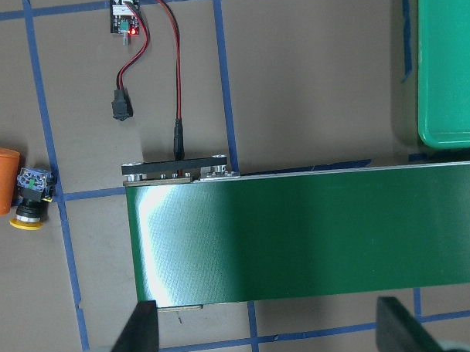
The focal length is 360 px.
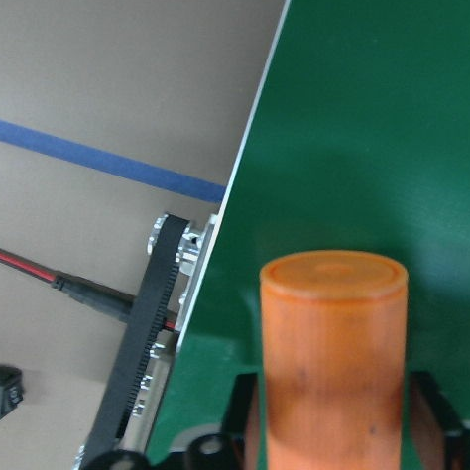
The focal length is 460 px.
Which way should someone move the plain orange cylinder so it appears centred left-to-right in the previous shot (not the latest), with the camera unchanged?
Right
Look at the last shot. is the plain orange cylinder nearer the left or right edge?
Right
